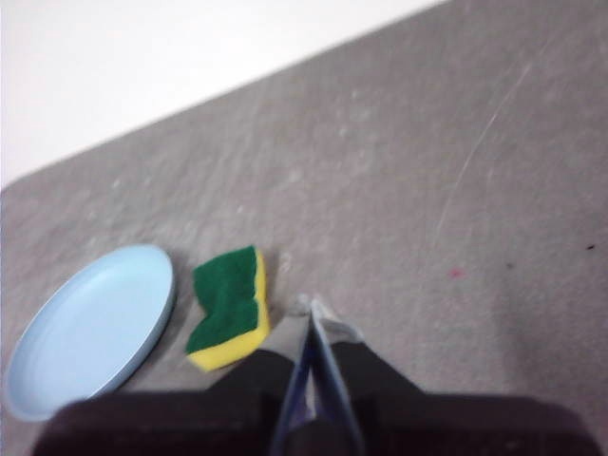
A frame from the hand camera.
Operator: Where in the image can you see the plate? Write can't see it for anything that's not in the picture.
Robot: (89, 327)
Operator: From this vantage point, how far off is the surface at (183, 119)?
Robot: About 30.7 inches.
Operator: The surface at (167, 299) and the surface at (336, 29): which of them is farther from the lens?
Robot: The surface at (336, 29).
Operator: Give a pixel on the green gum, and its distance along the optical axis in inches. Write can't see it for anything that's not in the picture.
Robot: can't see it
